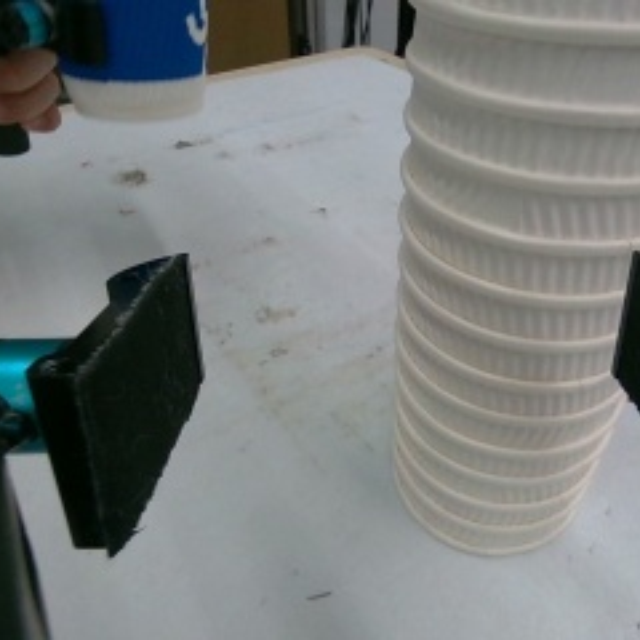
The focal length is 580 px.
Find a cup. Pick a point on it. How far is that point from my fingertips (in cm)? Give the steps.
Where the fingertips would meet: pixel (408, 353), depth: about 11.2 cm
Cup: pixel (132, 41), depth: about 22.6 cm
Ahead = object depth - fingertip depth = 22.6 - 11.2 = 11.4 cm
Right of the fingertips: about -9.9 cm
Down from the fingertips: about -11.6 cm
Distance = sqrt(ahead^2 + right^2 + down^2) = sqrt(11.4^2 + (-9.9)^2 + (-11.6)^2) = 19.0 cm
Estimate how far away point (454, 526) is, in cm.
20.6
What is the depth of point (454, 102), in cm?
12.5
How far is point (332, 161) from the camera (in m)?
0.469
